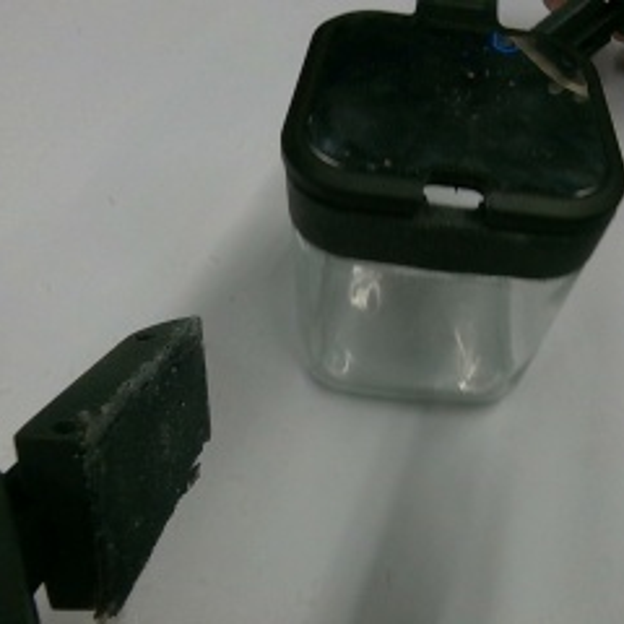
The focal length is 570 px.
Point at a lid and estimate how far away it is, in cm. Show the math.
Position in the image: (445, 102)
Edges: (287, 124), (616, 146)
Apparent size = √((616 - 287)² + (146 - 124)²) = 330 px
True size ≈ 7.2 cm
Distance from the camera = focal length × true size / apparent size = 570 × 7.2 / 330 = 12.4 cm
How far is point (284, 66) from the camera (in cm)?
28.9
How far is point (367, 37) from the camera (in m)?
0.14
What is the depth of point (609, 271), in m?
0.22
